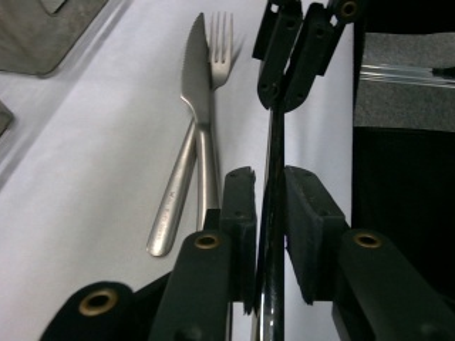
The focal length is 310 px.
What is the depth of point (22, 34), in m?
0.221
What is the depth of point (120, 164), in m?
0.204
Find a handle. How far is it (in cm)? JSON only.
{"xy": [162, 236], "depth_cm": 17.4}
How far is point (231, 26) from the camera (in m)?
0.268
